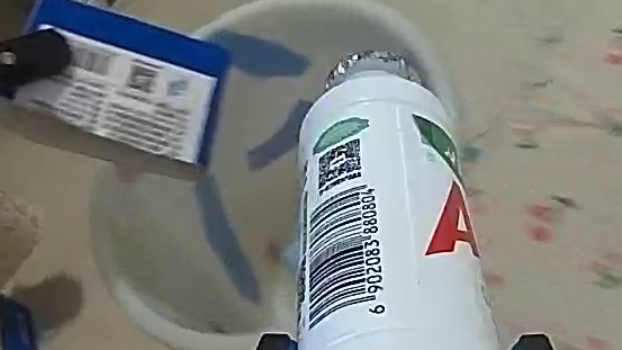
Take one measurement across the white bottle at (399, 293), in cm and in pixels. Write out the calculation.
Physical size ~ 3.1 cm
Endpoints: (299, 293), (484, 293)
Size in the image = 484 - 299 = 185 px
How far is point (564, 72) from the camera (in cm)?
26.5
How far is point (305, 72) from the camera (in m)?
0.388
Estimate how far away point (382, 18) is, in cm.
31.9
